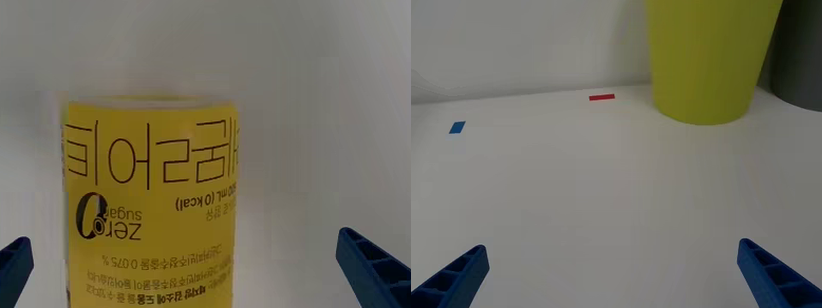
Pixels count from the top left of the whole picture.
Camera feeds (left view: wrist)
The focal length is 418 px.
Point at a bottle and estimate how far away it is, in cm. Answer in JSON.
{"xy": [150, 283], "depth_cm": 12.8}
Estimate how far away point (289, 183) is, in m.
0.18
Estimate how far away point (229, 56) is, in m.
0.18
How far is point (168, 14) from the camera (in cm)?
17.6
